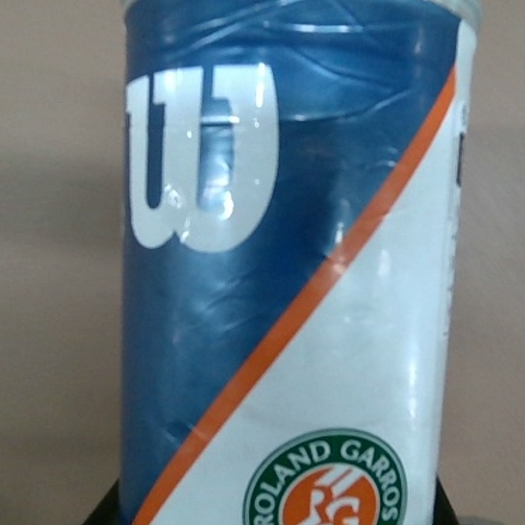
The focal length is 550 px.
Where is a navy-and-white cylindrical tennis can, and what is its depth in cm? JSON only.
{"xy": [299, 80], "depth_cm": 8.5}
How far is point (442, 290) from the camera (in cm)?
10.1
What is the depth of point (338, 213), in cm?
8.8
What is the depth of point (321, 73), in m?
0.09
